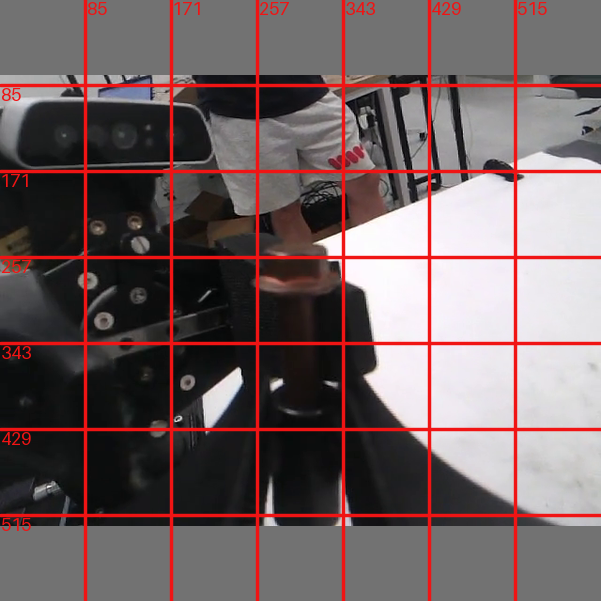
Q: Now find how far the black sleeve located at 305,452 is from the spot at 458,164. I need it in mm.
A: The distance of the spot at 458,164 from the black sleeve located at 305,452 is about 2465 millimetres.
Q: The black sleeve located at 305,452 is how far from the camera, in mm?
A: In this image, the depth of the black sleeve located at 305,452 is roughly 104 millimetres.
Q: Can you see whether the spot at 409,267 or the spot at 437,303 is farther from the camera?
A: Ranking the spot at 409,267 and the spot at 437,303 by depth, the farther comes out as the spot at 409,267.
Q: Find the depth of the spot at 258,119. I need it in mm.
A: As far as I can tell, the spot at 258,119 is 1253 millimetres from the camera.
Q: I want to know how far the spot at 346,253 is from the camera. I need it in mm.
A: The range from the camera to the spot at 346,253 is 674 millimetres.
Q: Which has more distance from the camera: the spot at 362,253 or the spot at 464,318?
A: Between the spot at 464,318 and the spot at 362,253, the greater distance from the camera belongs to the spot at 362,253.
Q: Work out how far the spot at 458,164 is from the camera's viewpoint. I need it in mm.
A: The depth of the spot at 458,164 is 2351 millimetres.
